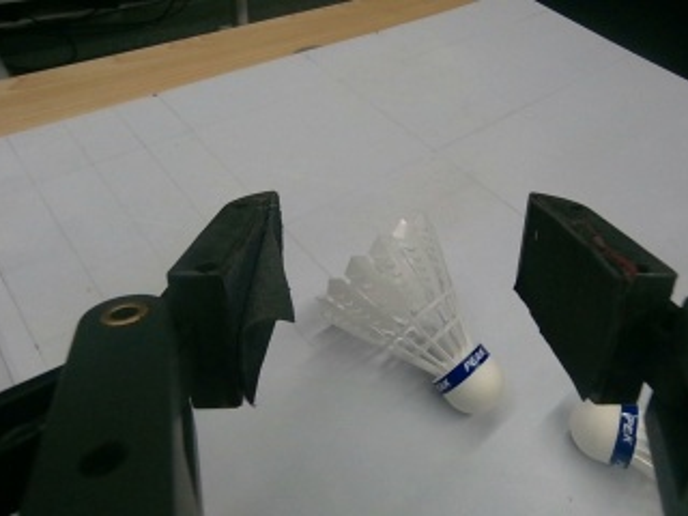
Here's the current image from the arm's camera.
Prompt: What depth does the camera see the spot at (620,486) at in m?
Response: around 0.174 m

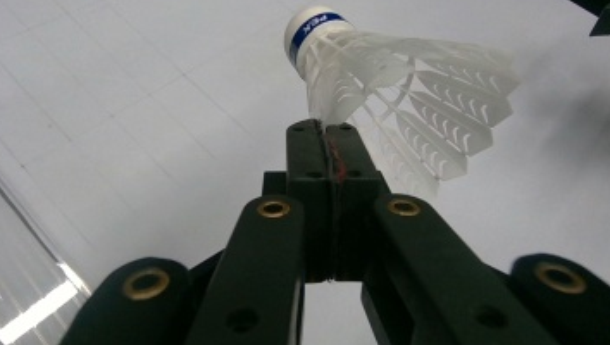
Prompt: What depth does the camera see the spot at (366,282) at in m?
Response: around 0.089 m

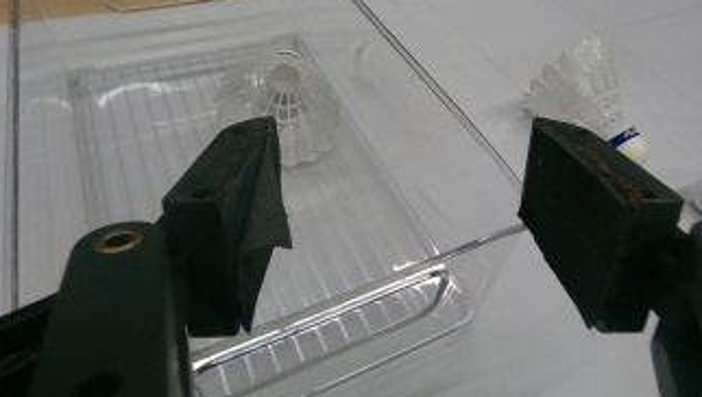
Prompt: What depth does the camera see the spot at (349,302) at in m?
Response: around 0.138 m

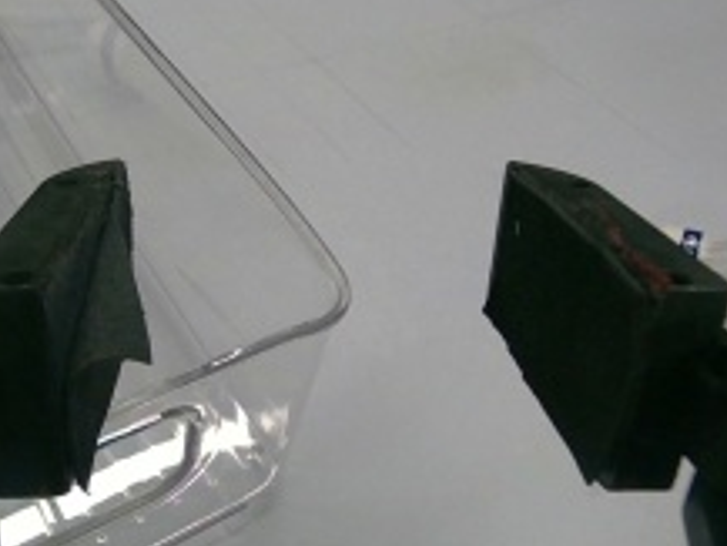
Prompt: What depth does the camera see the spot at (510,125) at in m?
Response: around 0.344 m

